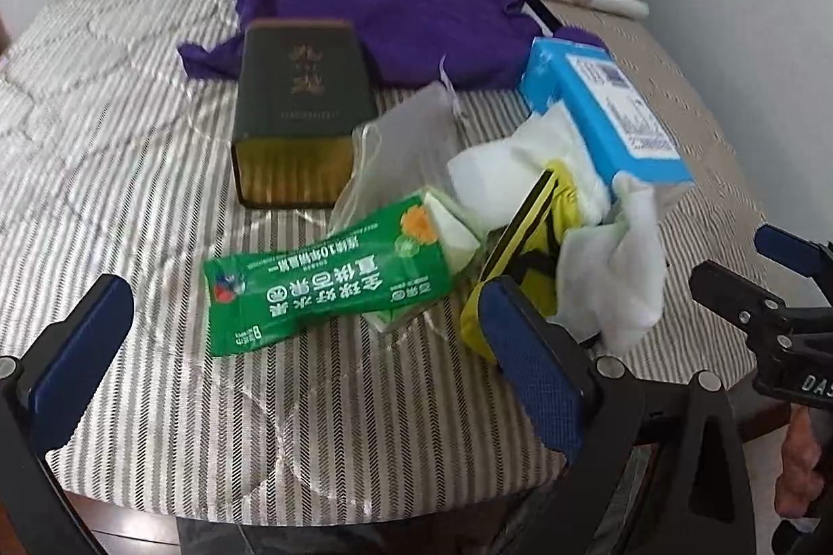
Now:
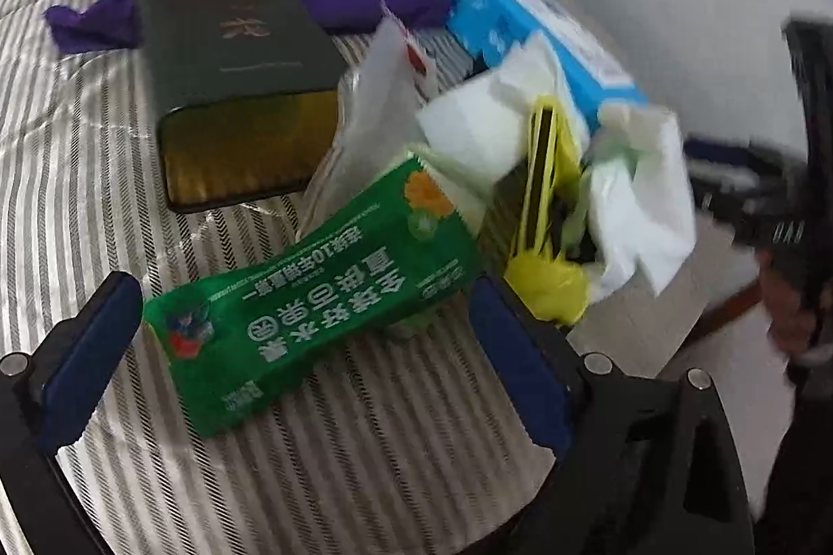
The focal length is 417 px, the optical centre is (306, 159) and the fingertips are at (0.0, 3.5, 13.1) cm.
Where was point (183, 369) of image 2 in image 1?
[217, 309]
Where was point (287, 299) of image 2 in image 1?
[297, 277]
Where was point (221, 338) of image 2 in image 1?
[248, 294]
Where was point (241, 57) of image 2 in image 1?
[299, 106]
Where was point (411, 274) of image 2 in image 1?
[388, 279]
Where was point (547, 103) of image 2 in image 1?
[550, 167]
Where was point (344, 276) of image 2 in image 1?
[340, 270]
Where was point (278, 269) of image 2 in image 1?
[296, 255]
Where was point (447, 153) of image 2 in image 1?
[463, 197]
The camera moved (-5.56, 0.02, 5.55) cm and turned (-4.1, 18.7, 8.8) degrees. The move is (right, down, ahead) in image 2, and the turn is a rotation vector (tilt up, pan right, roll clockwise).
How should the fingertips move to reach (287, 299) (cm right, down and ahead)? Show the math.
Same point in image 1: (297, 277)
Lens distortion: small
Corrected for the turn = (297, 277) rotated by (4.1, -18.7, -8.8) degrees = (174, 262)
Shift in x = 174 - 287 = -113 px
Pixels from centre = 174 - 306 = -132 px
Depth = (focal length * move right - pixels from centre * move ahead) / shift = (417 * (-5.56) - (-132) * 5.55) / (-113) = (-2318.52 - (-732.6)) / (-113) = -1585.92 / (-113) = 14.0 cm
Right of the camera ~ -0.7 cm
Down from the camera ~ 4.9 cm
From the fingertips = (right, down, depth) - fingertips = (-0.7, 4.9, 14.0) - (0.0, 3.5, 13.1) = (-0.7, 1.4, 0.9) cm
Would the fingertips close on that exact spot? maybe
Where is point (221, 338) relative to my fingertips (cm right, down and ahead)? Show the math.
Same point in image 1: (248, 294)
Lens distortion: small
Corrected for the turn = (248, 294) rotated by (4.1, -18.7, -8.8) degrees = (123, 292)
Shift in x = 123 - 221 = -98 px
Pixels from centre = 123 - 306 = -183 px
Depth = (focal length * move right - pixels from centre * move ahead) / shift = (417 * (-5.56) - (-183) * 5.55) / (-98) = (-2318.52 - (-1015.65)) / (-98) = -1302.87 / (-98) = 13.3 cm
Right of the camera ~ -3.0 cm
Down from the camera ~ 6.2 cm
From the fingertips = (right, down, depth) - fingertips = (-3.0, 6.2, 13.3) - (0.0, 3.5, 13.1) = (-3.0, 2.7, 0.2) cm
Would the fingertips close on that exact spot? no
